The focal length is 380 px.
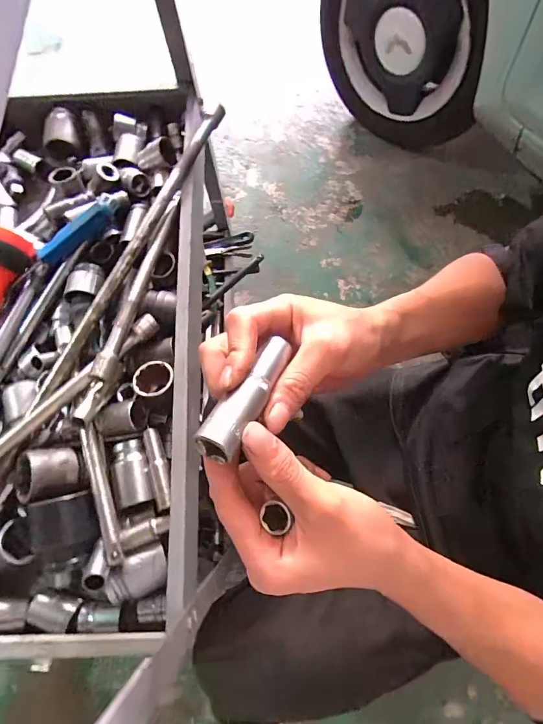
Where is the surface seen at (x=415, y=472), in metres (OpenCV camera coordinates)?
(0.174, 0.134, 0.458)

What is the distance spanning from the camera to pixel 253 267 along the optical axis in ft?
2.576

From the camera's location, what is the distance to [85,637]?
314 millimetres

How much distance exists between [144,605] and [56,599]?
86 mm

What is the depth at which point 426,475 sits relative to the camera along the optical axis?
1.447ft

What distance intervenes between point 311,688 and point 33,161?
2.544 ft

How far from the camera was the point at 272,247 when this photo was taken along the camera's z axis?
1.000 m

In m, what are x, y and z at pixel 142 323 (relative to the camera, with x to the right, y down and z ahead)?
(-0.138, -0.041, 0.405)

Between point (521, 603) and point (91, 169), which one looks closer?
point (521, 603)

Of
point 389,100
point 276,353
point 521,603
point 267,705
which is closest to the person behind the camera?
point 276,353

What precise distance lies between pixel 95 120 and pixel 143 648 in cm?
64.8

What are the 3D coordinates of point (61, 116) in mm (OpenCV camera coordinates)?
(-296, -346, 533)

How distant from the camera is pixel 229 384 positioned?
188 mm

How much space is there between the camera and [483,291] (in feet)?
1.103

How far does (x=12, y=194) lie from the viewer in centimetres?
53.2

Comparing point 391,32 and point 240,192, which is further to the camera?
point 240,192

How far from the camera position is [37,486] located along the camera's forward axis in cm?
34.0

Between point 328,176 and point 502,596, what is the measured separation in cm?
108.4

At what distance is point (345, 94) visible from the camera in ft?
3.330

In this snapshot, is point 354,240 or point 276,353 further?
point 354,240

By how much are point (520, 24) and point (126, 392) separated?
85.9 centimetres

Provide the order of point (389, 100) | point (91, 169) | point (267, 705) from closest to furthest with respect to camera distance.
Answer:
point (267, 705), point (91, 169), point (389, 100)

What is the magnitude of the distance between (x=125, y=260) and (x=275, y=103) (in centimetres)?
99.6
